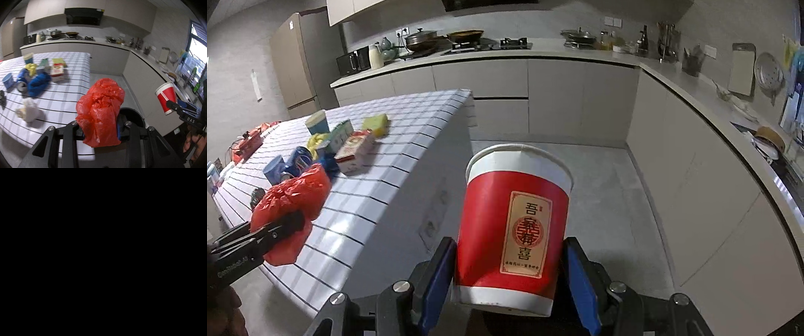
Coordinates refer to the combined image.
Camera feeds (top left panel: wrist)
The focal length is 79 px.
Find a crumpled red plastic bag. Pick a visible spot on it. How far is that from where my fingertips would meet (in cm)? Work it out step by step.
Where the fingertips would meet: pixel (100, 108), depth ≈ 13.1 cm
Crumpled red plastic bag: pixel (100, 109), depth ≈ 8.7 cm
Ahead = object depth − fingertip depth = 8.7 − 13.1 = -4.4 cm
Right of the fingertips ≈ 0.0 cm
Down from the fingertips ≈ -1.1 cm
Total distance = √(ahead² + right² + down²) = √((-4.4)² + 0.0² + (-1.1)²) = 4.5 cm
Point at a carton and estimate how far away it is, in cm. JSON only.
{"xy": [58, 72], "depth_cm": 27.7}
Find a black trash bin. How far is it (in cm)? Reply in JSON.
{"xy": [134, 116], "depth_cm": 50.0}
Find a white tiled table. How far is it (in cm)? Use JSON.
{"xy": [62, 93], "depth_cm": 24.7}
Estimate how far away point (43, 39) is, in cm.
140.1
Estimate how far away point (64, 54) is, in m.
0.512
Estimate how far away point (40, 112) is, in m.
0.173
